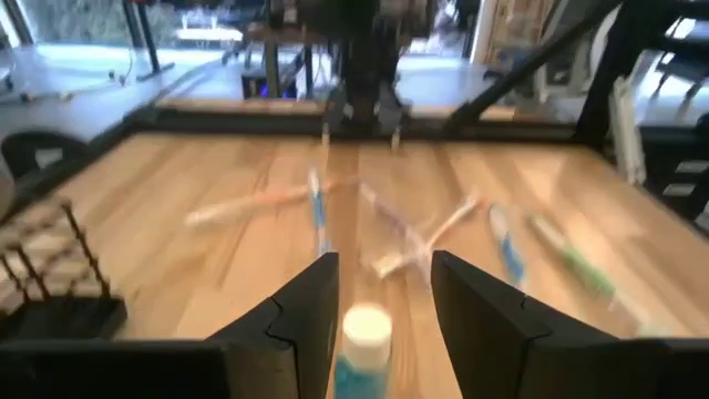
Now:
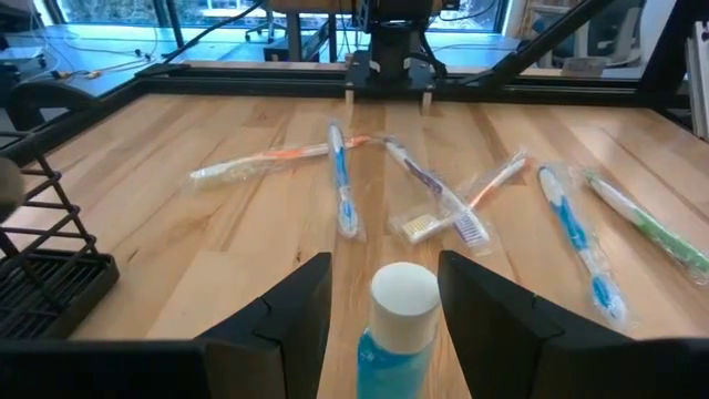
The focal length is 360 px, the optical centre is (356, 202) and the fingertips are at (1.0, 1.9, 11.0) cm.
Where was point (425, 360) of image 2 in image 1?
[383, 381]
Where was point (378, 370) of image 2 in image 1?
[349, 387]
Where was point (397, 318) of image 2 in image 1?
[363, 347]
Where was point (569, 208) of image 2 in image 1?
[512, 244]
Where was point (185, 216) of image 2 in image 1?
[182, 257]
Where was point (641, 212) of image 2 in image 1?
[568, 247]
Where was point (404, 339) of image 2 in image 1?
[368, 363]
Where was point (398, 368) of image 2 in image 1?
[363, 386]
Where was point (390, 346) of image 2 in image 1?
[358, 368]
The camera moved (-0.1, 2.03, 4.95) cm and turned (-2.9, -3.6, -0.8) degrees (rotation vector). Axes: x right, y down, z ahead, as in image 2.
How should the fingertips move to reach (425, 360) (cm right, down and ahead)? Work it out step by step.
In image 1: (383, 381)
Lens distortion: small
Corrected for the turn = (383, 381) rotated by (2.9, 3.6, 0.8) degrees = (403, 360)
Parallax in x = 403 − 425 = -22 px
Pixels from centre = 403 − 356 = 47 px
Depth = (focal length × move right − pixels from centre × move ahead) ÷ parallax = (360 × (-0.1) − 47 × 4.95) ÷ (-22) = (-36 − 232.65) ÷ (-22) = -268.65 ÷ (-22) = 12.2 cm
Right of the camera = (x − centre x) × depth ÷ focal length = (425 − 356) × 12.2 ÷ 360 = 2.3 cm
Down from the camera = (y − centre y) × depth ÷ focal length = (360 − 202) × 12.2 ÷ 360 = 5.4 cm
Offset = (right, down, depth) − fingertips = (2.3, 5.4, 12.2) − (1.0, 1.9, 11.0) = (1.3, 3.5, 1.2) cm
Between the fingers? no
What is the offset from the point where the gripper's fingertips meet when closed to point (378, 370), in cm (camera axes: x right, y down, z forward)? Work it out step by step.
In image 1: (349, 387)
Lens distortion: small
Corrected for the turn = (349, 387) rotated by (2.9, 3.6, 0.8) degrees = (369, 365)
Parallax in x = 369 − 378 = -9 px, too small to triangulate
Depth ≈ 11.9 cm
Right of the camera = (x − centre x) × depth ÷ focal length = (378 − 356) × 11.9 ÷ 360 = 0.7 cm
Down from the camera = (y − centre y) × depth ÷ focal length = (370 − 202) × 11.9 ÷ 360 = 5.6 cm
Offset = (right, down, depth) − fingertips = (0.7, 5.6, 11.9) − (1.0, 1.9, 11.0) = (-0.3, 3.7, 0.9) cm
Between the fingers? no
